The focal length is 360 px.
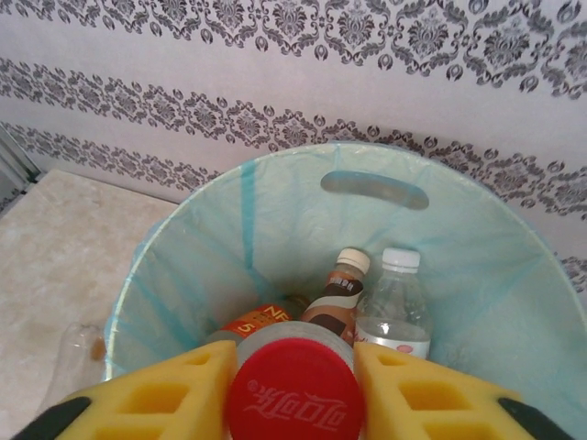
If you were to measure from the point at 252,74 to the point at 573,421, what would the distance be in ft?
1.22

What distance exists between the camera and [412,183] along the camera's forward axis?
28.1 centimetres

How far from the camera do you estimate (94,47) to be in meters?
0.42

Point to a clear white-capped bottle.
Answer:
[396, 313]

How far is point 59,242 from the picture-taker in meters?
0.60

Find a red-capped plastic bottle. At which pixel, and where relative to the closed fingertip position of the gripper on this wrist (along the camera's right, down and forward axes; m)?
(295,393), offset (0.000, 0.002, -0.015)

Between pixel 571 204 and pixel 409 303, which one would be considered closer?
pixel 409 303

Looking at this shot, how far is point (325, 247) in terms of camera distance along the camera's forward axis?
1.190ft

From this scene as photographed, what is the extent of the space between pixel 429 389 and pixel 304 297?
0.36 m

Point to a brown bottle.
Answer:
(338, 295)

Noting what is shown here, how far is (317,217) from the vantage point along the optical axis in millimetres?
331

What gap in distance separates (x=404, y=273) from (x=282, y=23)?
25.6cm

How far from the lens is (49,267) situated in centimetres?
57.2

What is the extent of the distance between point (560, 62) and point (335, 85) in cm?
18.4

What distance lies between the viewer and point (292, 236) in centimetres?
33.7

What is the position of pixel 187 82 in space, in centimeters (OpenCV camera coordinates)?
(-12.3, -16.5, 41.7)

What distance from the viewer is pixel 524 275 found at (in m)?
0.23

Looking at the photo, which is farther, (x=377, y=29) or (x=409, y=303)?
(x=409, y=303)

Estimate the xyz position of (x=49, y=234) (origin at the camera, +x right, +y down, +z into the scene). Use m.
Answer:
(-0.416, 0.018, 0.610)

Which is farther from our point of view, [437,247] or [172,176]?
[172,176]
